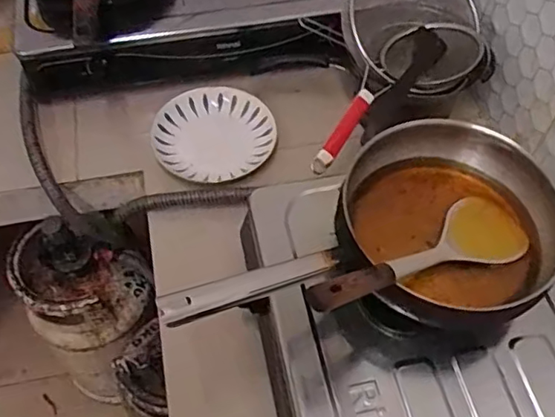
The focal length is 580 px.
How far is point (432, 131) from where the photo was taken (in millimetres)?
735

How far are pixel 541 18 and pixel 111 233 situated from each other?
34.32 inches

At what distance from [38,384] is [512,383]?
1.31 metres

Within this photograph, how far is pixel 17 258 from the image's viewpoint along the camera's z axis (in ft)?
3.72

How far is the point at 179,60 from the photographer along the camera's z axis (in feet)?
3.36

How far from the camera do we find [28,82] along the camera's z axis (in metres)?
0.99

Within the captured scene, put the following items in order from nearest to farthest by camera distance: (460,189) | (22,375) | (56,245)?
(460,189) < (56,245) < (22,375)

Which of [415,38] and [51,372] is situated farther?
[51,372]

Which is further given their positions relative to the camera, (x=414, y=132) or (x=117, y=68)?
(x=117, y=68)

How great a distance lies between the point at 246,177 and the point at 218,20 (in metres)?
0.29

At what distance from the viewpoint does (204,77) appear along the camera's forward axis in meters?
1.05

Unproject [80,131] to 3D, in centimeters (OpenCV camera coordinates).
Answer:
(-37.6, -14.7, 110.0)

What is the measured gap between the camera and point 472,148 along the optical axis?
70.6 cm

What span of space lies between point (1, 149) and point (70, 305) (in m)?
0.30

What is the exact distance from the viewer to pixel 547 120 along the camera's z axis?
0.88m

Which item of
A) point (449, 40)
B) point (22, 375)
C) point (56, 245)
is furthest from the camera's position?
point (22, 375)

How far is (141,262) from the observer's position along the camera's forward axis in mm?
1189

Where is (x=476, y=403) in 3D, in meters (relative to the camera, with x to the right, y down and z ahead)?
(0.221, 0.216, 0.642)

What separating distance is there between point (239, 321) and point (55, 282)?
516 mm

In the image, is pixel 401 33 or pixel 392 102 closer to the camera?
pixel 392 102

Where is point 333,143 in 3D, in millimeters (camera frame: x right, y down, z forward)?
(79, -92, 823)

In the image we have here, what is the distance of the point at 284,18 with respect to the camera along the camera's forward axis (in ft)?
3.33

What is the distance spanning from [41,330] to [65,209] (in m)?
0.31
